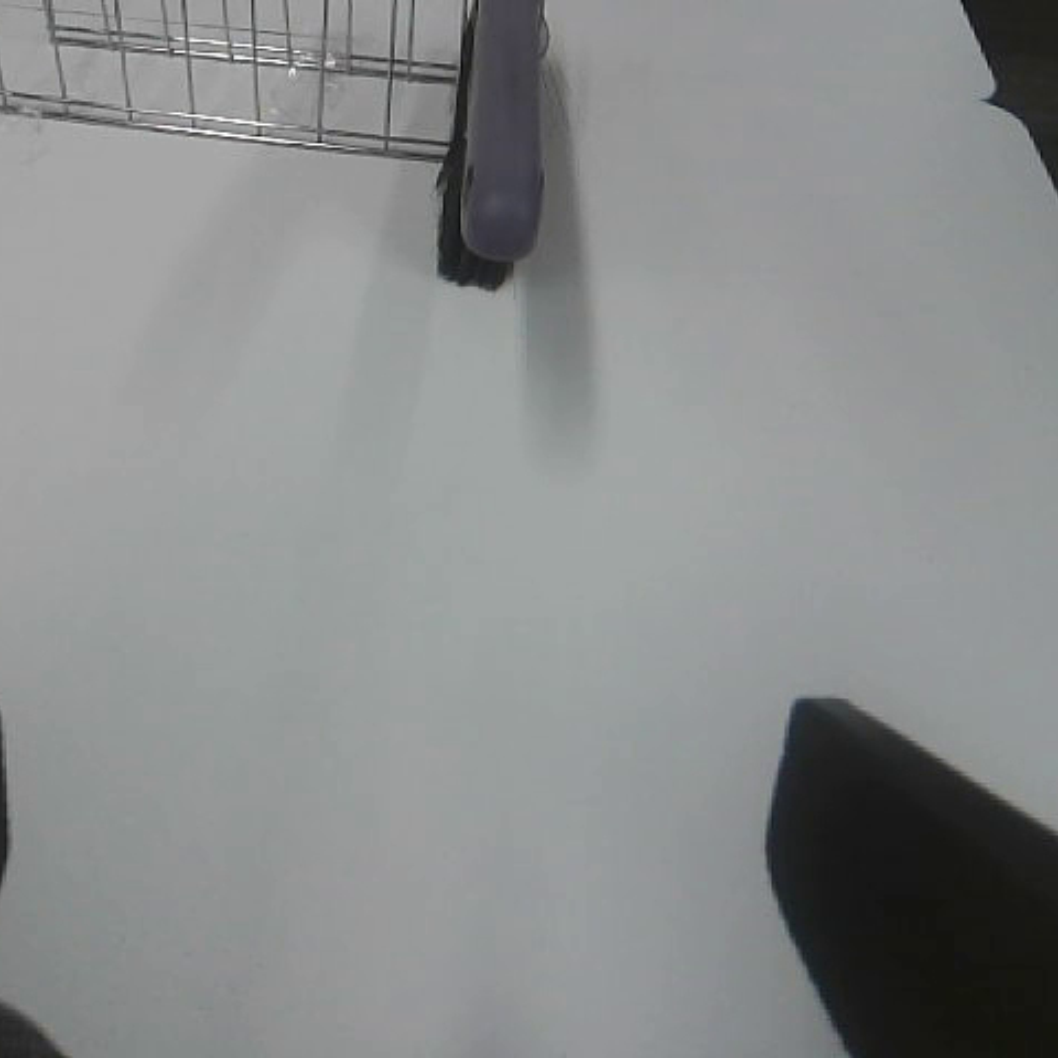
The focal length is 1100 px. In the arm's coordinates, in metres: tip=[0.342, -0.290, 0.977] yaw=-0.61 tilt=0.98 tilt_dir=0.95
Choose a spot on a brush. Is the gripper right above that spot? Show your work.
Brush: pixel (492, 135)
Where the gripper would land: below the image
Gap right in the image ≈ 0.045 m
Gap up in the image ≈ 0.290 m
Image right, in the arm's axes = (cos(yaw), sin(yaw)) = (cos(-0.61), sin(-0.61)) = (0.820, -0.573)
Image up, in the arm's axes = (-sin(yaw), cos(yaw)) = (0.573, 0.820)
Move = gap right × image right + gap up × image up = 0.045 × (0.820, -0.573) + 0.290 × (0.573, 0.820) = (0.203, 0.212) m
Goal = tip + move = (0.342, -0.290) + (0.203, 0.212) = (0.545, -0.078) m
Distance to move = √(0.203² + 0.212²) = 0.294 m
Lined up (within 0.02 m)? 0.294 ≥ 0.02, so no
